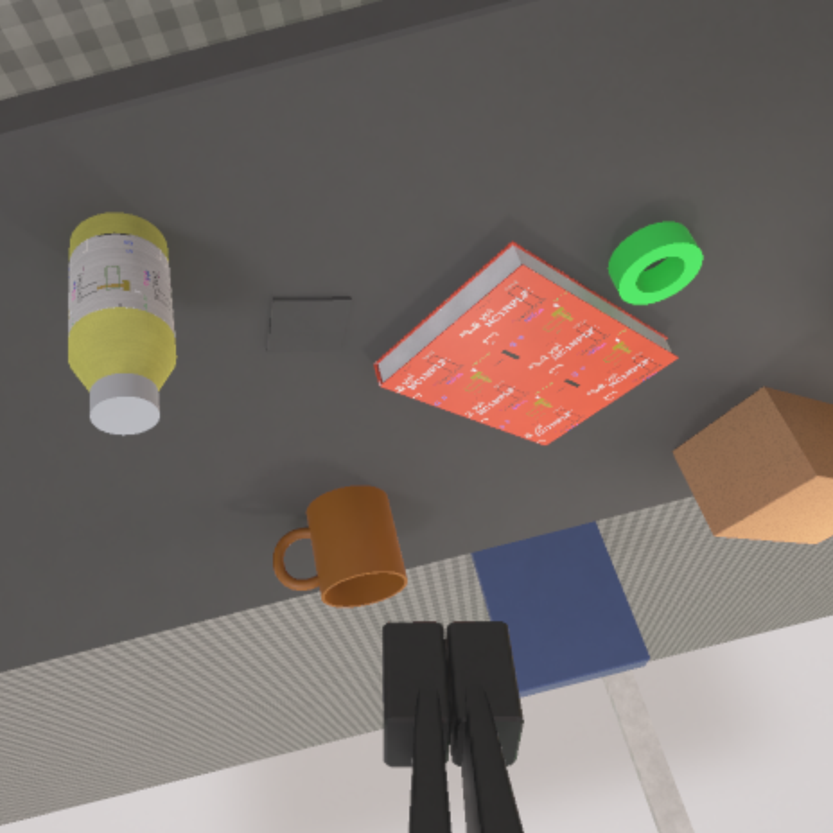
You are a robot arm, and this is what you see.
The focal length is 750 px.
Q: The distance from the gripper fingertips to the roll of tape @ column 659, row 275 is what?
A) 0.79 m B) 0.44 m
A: B
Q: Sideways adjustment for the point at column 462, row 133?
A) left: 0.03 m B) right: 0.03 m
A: B
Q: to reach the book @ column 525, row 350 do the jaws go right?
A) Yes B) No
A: A
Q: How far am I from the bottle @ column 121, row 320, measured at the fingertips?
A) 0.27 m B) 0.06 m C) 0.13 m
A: A
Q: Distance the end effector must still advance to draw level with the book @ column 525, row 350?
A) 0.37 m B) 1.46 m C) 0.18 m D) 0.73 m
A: A
